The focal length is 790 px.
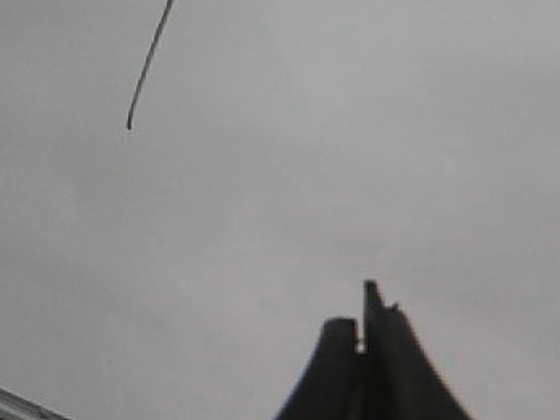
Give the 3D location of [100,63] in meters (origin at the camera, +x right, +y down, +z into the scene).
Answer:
(-0.099, -0.082, 0.447)

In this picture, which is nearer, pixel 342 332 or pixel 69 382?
pixel 342 332

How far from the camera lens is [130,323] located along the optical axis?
18.59 inches

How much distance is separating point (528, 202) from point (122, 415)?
277 millimetres

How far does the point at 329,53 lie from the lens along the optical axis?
0.374 meters

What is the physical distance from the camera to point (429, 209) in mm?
363

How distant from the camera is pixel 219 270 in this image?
433 millimetres

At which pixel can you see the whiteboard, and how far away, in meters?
[520,162], 0.337 meters

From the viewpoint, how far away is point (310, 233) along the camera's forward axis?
1.307ft

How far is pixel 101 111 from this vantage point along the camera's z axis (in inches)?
17.83

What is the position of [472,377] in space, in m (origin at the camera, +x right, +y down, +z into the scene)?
(0.090, 0.078, 0.370)

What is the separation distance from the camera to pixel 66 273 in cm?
48.9

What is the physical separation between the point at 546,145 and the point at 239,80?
6.23 inches

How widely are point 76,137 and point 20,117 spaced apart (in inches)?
1.61

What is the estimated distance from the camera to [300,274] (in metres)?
0.406

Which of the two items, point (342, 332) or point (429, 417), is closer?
point (429, 417)

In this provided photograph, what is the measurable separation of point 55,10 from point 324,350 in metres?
0.396
